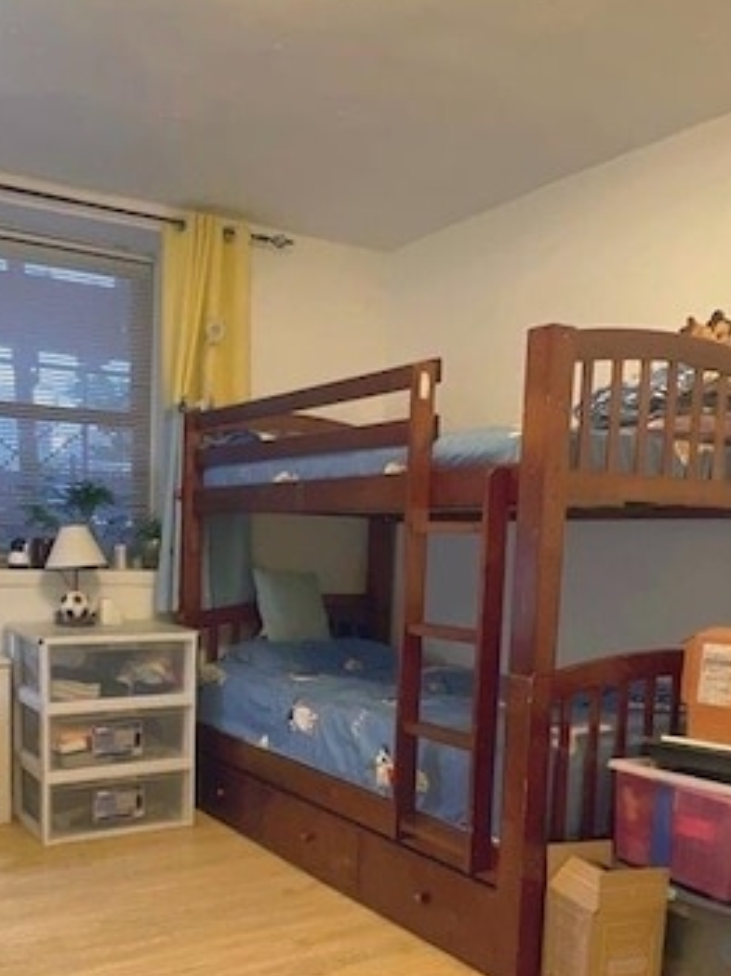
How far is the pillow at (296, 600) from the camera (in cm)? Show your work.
Edge pixels: (256, 606), (326, 606)
Real size ≈ 30.1 cm
Size in the image = 326 − 256 = 70 px
Focal length ≈ 900 px
Depth = focal length × real size / size in the image = 900 × 30.1 / 70 = 387.0 cm
